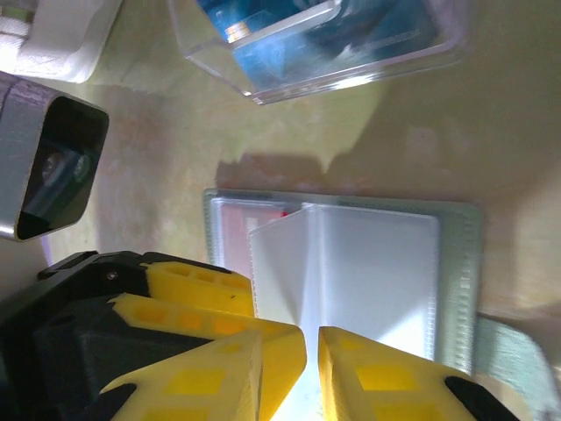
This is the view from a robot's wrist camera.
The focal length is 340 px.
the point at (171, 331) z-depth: 10 centimeters
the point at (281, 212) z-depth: 18 centimeters
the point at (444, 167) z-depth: 13 centimeters
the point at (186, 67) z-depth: 22 centimeters
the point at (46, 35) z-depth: 26 centimeters
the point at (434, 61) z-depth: 12 centimeters
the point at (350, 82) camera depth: 15 centimeters
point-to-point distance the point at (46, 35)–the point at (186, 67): 13 centimeters
